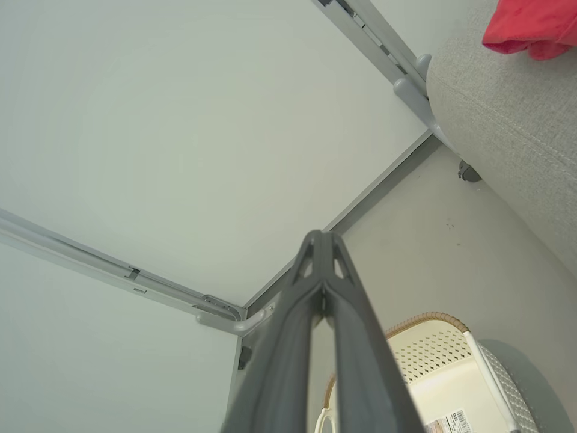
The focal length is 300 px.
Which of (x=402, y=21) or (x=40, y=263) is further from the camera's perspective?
(x=40, y=263)

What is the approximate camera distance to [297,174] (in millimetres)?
844

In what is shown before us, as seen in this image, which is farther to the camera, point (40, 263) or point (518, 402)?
point (40, 263)

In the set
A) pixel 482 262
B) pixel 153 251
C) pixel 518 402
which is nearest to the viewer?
pixel 518 402

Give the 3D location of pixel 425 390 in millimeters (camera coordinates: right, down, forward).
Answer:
(246, 311, 505)

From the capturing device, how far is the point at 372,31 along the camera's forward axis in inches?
25.07

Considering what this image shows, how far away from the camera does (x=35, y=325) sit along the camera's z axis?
757 millimetres

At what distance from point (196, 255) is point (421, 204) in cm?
73.3

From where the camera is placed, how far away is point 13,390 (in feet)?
2.15

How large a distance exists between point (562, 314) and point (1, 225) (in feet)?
4.33

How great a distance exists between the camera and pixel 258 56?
2.193ft

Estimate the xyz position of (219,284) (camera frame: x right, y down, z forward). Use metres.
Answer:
(-0.251, 0.250, 1.109)

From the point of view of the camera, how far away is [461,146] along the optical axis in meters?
0.37

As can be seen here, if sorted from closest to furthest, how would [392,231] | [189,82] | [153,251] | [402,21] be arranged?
[402,21]
[189,82]
[392,231]
[153,251]

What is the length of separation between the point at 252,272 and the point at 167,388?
16.51 inches

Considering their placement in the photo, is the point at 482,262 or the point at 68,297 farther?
the point at 68,297

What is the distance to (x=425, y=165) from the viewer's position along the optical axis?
81.4 centimetres

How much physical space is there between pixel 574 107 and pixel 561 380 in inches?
15.38

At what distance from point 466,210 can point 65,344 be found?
3.358 ft

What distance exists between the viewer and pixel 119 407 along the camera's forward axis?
2.460ft

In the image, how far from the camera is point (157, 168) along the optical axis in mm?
831

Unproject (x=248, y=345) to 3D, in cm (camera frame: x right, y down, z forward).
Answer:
(-14.8, 48.4, 111.8)

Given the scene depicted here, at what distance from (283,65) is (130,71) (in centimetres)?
34.8
